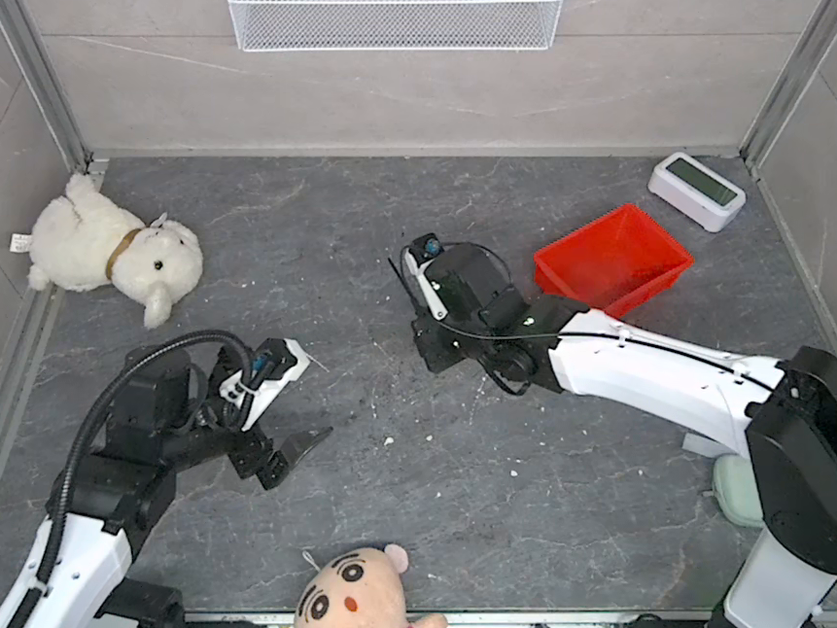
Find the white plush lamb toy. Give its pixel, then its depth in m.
(79, 241), 1.001 m
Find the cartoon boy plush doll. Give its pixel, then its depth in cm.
(352, 616), 70.1 cm
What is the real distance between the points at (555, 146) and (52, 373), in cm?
88.8
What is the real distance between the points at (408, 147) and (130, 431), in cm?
77.9
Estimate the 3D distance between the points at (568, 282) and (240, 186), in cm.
55.6
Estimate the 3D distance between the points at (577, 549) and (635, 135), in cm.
71.7
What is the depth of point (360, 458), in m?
0.89
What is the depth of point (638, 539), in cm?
83.8
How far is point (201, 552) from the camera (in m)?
0.82
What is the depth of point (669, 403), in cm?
54.6
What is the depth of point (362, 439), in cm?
91.1
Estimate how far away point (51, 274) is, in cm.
100.9
